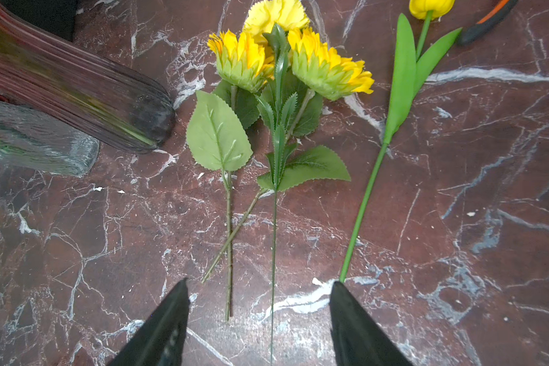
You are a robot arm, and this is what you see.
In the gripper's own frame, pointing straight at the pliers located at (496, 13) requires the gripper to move up.
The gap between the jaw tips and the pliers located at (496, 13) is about 11.6 inches.
